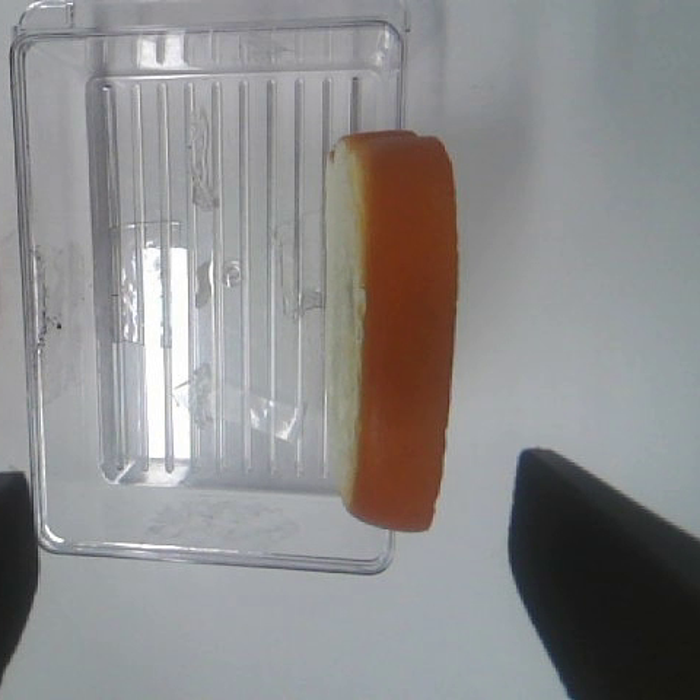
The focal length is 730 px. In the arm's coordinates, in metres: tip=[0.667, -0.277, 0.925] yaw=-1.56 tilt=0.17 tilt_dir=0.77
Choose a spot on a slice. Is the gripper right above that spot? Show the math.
Slice: at (391, 328)
Spot straight below the gripper: (302, 295)
Error right in the picture ≈ 0.023 m
Error up in the picture ≈ 0.021 m (measured in the arm's xy plane; from this camera angle, the point appears below the landing spot)
Picture right, in the arm's axes = (cos(yaw), sin(yaw)) = (cos(-1.56), sin(-1.56)) = (0.011, -1.000)
Picture up, in the arm's axes = (-sin(yaw), cos(yaw)) = (1.000, 0.011)
Move = error right × picture right + error up × picture up = 0.023 × (0.011, -1.000) + 0.021 × (1.000, 0.011) = (0.021, -0.023) m
Goal = tip + move = (0.667, -0.277) + (0.021, -0.023) = (0.688, -0.300) m
Length of the move = √(0.021² + (-0.023)²) = 0.031 m
Lined up (within 0.02 m)? 0.031 ≥ 0.02, so no
